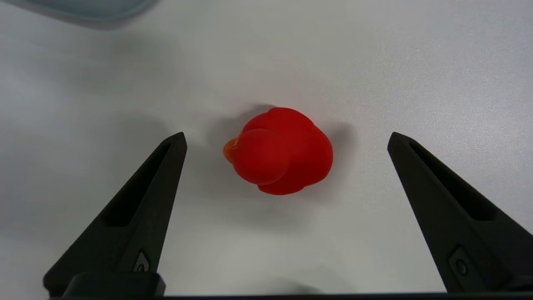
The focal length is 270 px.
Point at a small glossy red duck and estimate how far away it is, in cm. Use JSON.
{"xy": [282, 152], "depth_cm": 12.3}
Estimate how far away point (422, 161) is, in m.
0.10
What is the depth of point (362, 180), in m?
0.16
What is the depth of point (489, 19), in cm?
13.7
